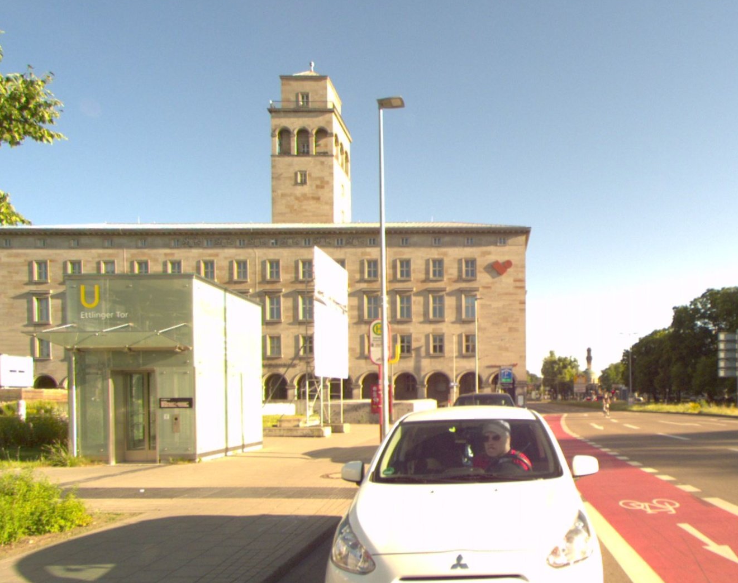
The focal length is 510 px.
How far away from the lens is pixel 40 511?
680 cm

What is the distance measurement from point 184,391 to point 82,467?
9.01 feet

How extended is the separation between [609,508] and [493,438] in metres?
4.02

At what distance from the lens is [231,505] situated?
7.78 m

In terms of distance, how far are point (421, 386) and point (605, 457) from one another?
146ft

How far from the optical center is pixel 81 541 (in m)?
6.41

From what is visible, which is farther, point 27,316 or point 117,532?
point 27,316

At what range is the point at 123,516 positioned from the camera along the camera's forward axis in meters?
7.49

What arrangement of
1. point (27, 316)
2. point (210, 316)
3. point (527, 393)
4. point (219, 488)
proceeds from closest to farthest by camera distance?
point (219, 488), point (210, 316), point (527, 393), point (27, 316)

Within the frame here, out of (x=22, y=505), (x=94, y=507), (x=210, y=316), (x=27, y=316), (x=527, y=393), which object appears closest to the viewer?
(x=22, y=505)

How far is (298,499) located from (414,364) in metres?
48.7

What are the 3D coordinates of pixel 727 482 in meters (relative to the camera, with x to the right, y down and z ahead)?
(6.18, 3.18, 7.23)

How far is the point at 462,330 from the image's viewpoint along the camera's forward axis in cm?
5560

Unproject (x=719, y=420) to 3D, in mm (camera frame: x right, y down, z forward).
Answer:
(17948, 6167, 22112)

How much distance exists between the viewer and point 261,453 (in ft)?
49.2

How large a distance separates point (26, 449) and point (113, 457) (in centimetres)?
481

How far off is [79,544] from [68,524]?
273 millimetres

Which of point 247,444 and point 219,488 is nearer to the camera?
point 219,488

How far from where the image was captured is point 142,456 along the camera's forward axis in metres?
13.0

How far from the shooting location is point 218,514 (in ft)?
23.9

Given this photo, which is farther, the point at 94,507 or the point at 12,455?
the point at 12,455

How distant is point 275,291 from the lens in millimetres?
61273

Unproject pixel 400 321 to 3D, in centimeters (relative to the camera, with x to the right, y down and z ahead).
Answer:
(381, 329, 5738)
